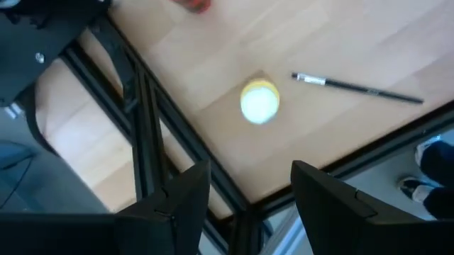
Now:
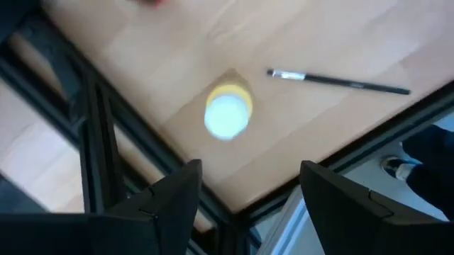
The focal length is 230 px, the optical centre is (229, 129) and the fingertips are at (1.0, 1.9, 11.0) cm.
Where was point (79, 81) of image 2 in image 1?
[133, 71]
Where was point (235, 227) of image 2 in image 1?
[252, 215]
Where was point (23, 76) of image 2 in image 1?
[86, 66]
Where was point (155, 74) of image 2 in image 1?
[193, 71]
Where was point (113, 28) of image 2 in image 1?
[163, 30]
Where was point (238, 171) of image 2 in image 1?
[258, 163]
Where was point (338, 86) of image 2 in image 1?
[355, 91]
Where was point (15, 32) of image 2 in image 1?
[87, 29]
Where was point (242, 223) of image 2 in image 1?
[257, 213]
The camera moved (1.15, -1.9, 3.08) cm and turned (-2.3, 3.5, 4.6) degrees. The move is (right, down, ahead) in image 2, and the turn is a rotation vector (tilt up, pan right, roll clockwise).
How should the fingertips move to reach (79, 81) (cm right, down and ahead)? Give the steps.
Same point in image 1: (133, 71)
Lens distortion: small
Without the rotation = (133, 71) rotated by (2.3, -3.5, -4.6) degrees = (110, 68)
Disparity in x = 110 - 79 = 31 px
Pixels from centre = 110 - 229 = -119 px
Depth = (focal length × move right - pixels from centre × move ahead) / disparity = (230 × 1.15 - (-119) × 3.08) / 31 = (264.5 - (-366.52)) / 31 = 631.02 / 31 = 20.4 cm
Right of the camera ≈ -13.4 cm
Down from the camera ≈ -4.4 cm
Offset = (right, down, depth) - fingertips = (-13.4, -4.4, 20.4) - (1.0, 1.9, 11.0) = (-14.4, -6.3, 9.4) cm
Between the fingers? no
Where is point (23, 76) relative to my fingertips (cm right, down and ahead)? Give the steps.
Same point in image 1: (86, 66)
Lens distortion: small
Without the rotation = (86, 66) rotated by (2.3, -3.5, -4.6) degrees = (59, 66)
Disparity in x = 59 - 23 = 36 px
Pixels from centre = 59 - 229 = -170 px
Depth = (focal length × move right - pixels from centre × move ahead) / disparity = (230 × 1.15 - (-170) × 3.08) / 36 = (264.5 - (-523.6)) / 36 = 788.1 / 36 = 21.9 cm
Right of the camera ≈ -19.8 cm
Down from the camera ≈ -5.1 cm
Offset = (right, down, depth) - fingertips = (-19.8, -5.1, 21.9) - (1.0, 1.9, 11.0) = (-20.8, -7.0, 10.9) cm
Between the fingers? no
